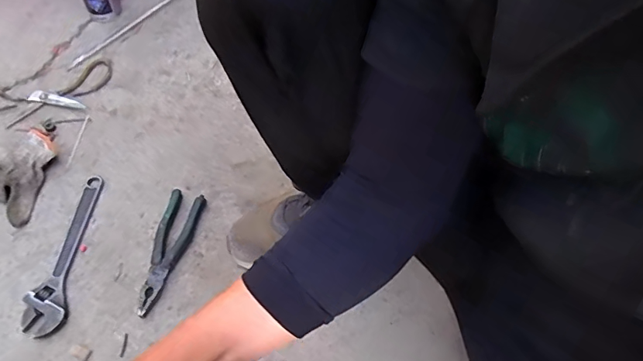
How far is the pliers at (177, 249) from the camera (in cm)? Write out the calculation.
Opposite edges: (204, 196), (137, 314)
True size parallel to the image plane: about 19.5 cm
Size in pixels = sqrt((204 - 137)^2 + (314 - 196)^2) = 136 px
Focal length: about 460 px
Distance = focal length * true size / size in pixels = 460 * 19.5 / 136 = 66.0 cm
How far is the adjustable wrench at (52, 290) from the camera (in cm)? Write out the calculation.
Opposite edges: (90, 177), (45, 336)
True size parallel to the image plane: about 23.6 cm
Size in pixels = sqrt((90 - 45)^2 + (336 - 177)^2) = 165 px
Distance = focal length * true size / size in pixels = 460 * 23.6 / 165 = 65.8 cm
